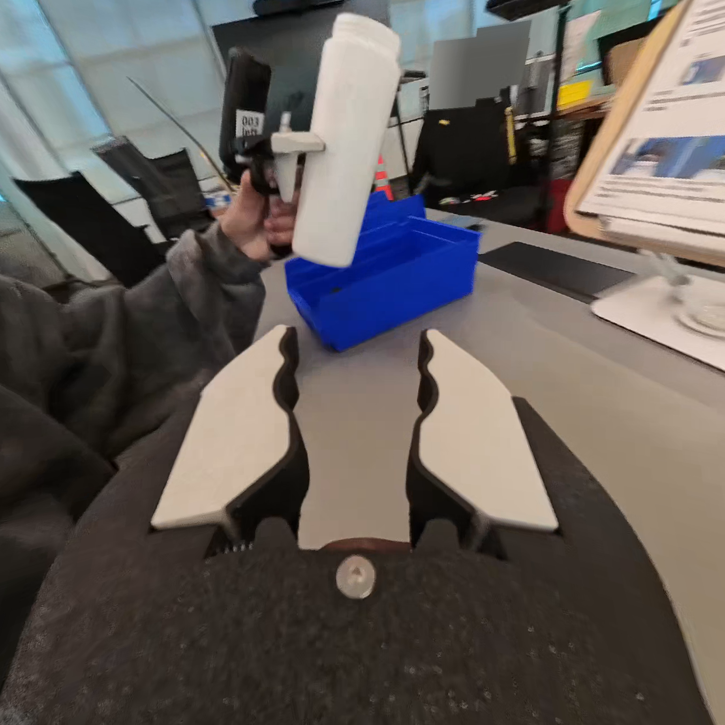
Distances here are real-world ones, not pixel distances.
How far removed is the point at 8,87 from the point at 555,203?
5.589 meters

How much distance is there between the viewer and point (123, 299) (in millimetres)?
398

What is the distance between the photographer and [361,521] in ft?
0.945

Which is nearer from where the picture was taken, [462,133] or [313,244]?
[313,244]

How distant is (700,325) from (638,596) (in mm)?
482

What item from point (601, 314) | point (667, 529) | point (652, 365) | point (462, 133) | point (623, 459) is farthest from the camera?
point (462, 133)

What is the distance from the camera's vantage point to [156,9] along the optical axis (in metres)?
3.419

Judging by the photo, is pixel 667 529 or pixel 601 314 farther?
pixel 601 314

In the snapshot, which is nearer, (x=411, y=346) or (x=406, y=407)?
(x=406, y=407)

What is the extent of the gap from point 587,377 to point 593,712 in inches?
15.52

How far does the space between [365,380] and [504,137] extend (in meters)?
1.936

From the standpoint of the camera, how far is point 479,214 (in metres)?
1.588

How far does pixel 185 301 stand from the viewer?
1.331 ft

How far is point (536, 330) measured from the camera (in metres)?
0.444

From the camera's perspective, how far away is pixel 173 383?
444 millimetres

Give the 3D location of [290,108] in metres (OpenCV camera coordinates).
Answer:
(-0.460, -1.620, 1.988)

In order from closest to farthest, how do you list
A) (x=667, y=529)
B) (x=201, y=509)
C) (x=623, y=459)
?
(x=201, y=509) → (x=667, y=529) → (x=623, y=459)

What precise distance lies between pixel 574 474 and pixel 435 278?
463mm

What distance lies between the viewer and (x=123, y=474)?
68 mm

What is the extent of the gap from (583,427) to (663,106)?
340 millimetres

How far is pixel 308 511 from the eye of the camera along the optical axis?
0.305 m

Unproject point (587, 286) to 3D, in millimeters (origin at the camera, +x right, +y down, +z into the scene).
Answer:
(355, -121, 503)

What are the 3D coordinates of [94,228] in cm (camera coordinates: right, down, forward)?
(-91.3, -45.7, 106.8)
